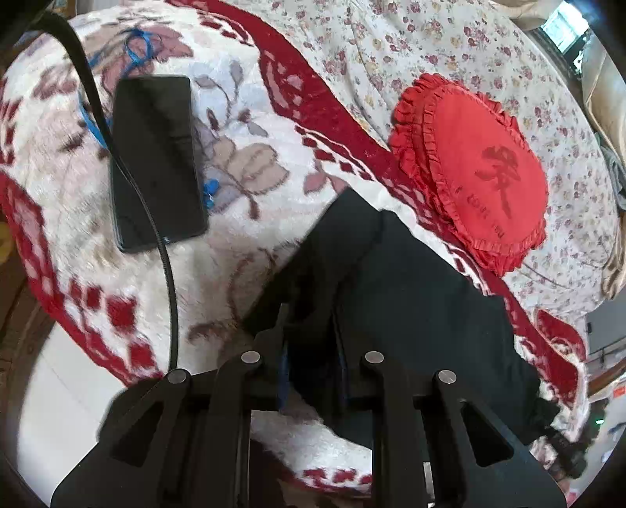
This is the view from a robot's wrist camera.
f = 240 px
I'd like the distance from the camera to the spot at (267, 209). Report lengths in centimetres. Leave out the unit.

19.9

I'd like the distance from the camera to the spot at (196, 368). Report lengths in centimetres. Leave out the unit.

13.9

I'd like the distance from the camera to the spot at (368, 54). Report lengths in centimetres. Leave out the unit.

35.8

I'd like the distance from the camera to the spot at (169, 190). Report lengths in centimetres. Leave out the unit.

15.8

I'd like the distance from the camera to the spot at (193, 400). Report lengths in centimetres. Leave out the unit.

6.2

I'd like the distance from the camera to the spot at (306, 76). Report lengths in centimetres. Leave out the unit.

30.0

